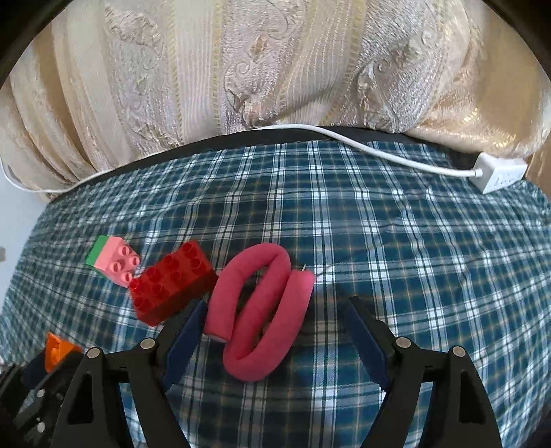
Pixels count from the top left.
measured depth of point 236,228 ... 167 mm
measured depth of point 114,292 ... 144 mm
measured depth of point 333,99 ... 206 mm
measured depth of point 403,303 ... 114 mm
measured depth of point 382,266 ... 132 mm
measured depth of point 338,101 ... 207 mm
